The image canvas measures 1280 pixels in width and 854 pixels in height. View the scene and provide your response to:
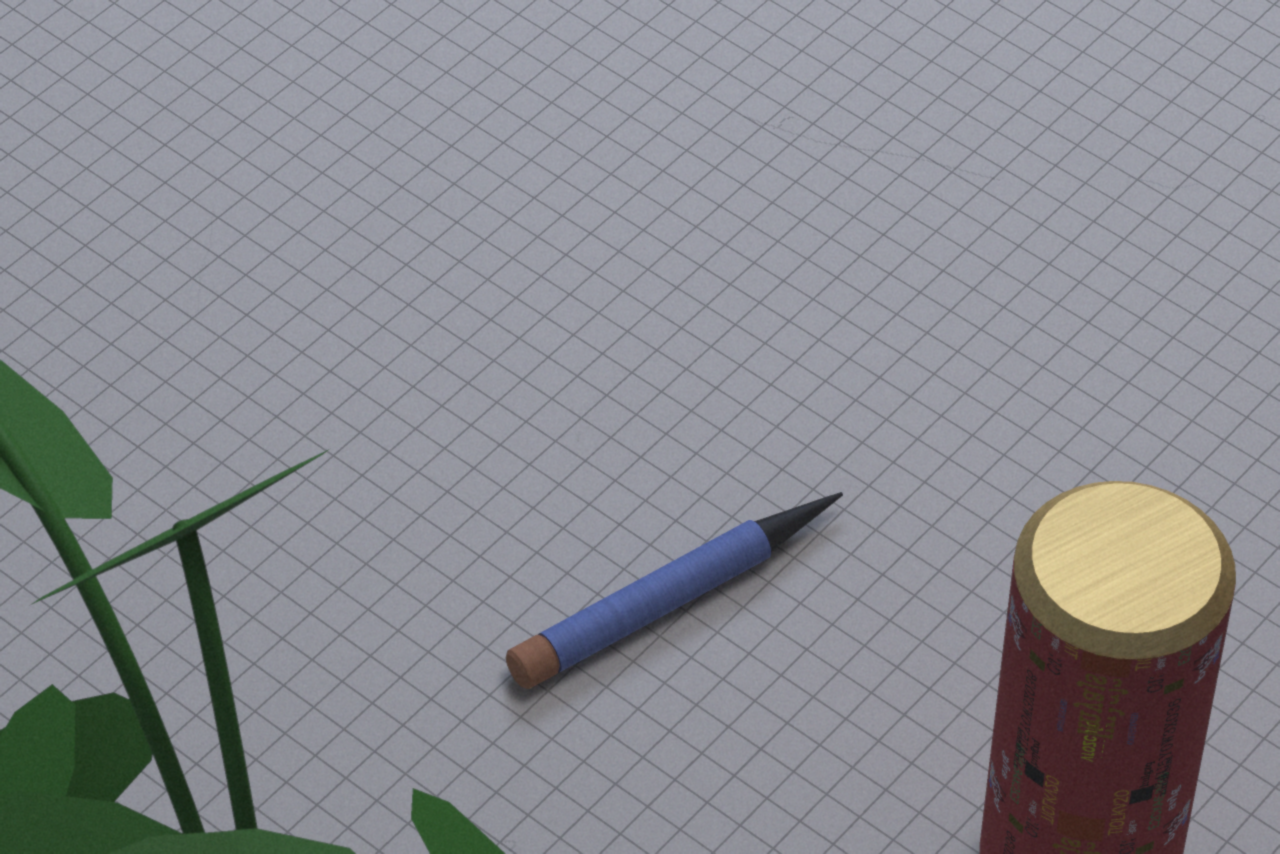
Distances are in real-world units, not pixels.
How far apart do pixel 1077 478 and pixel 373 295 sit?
0.22 m

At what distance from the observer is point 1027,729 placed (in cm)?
93.0

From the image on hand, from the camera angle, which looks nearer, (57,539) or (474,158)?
(57,539)

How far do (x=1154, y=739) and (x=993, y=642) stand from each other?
139 mm

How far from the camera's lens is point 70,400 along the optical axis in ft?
3.64

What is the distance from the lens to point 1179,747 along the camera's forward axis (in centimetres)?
92.7

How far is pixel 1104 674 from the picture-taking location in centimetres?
89.6

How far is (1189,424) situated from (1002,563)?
0.252ft

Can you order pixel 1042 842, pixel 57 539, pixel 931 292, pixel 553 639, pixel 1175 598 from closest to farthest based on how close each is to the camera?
pixel 57 539 < pixel 1175 598 < pixel 1042 842 < pixel 553 639 < pixel 931 292

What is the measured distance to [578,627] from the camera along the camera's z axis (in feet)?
3.42

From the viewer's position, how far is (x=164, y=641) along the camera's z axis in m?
1.05

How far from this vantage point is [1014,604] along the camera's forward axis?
910 millimetres

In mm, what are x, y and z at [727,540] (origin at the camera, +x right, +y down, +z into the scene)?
(25, 32, 1061)

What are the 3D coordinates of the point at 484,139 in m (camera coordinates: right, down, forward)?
(-0.048, -0.089, 1.177)

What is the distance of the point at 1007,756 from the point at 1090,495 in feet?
0.25

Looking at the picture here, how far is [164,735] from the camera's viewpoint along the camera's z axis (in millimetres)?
689

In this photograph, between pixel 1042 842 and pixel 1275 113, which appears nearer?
pixel 1042 842
